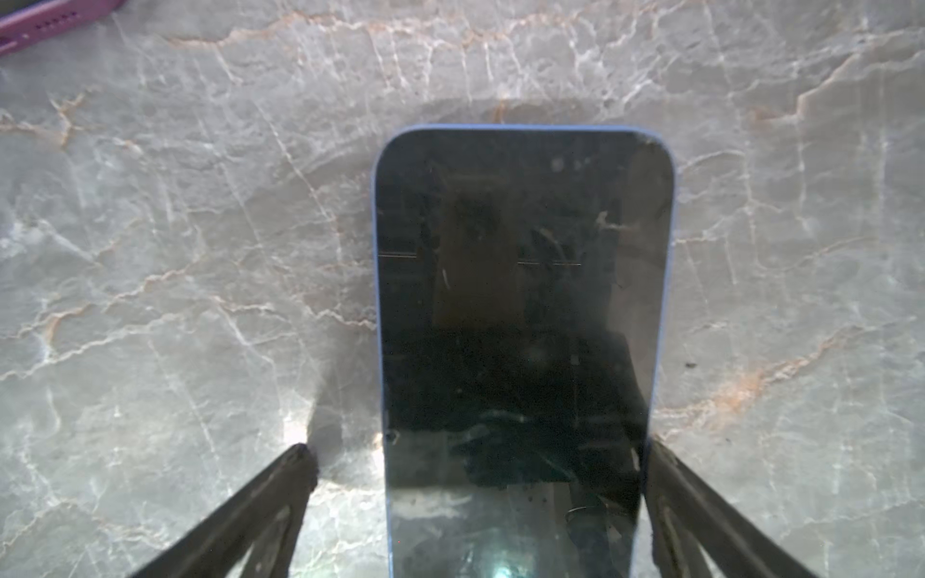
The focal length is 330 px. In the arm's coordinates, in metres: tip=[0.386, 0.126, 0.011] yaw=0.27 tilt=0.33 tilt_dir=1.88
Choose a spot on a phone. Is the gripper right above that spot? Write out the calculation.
Phone: at (521, 219)
Spot straight below the gripper: (471, 464)
Offset right in the image ≈ 0.013 m
Offset up in the image ≈ 0.065 m
Image right, in the arm's axes = (cos(yaw), sin(yaw)) = (cos(0.27), sin(0.27)) = (0.964, 0.267)
Image up, in the arm's axes = (-sin(yaw), cos(yaw)) = (-0.267, 0.964)
Move = offset right * image right + offset up * image up = 0.013 * (0.964, 0.267) + 0.065 * (-0.267, 0.964) = (-0.005, 0.066) m
New position = tip + move = (0.386, 0.126) + (-0.005, 0.066) = (0.381, 0.192) m
Length of the move = sqrt((-0.005)^2 + 0.066^2) = 0.066 m
Lined up (within 0.02 m)? 0.066 >= 0.02, so no
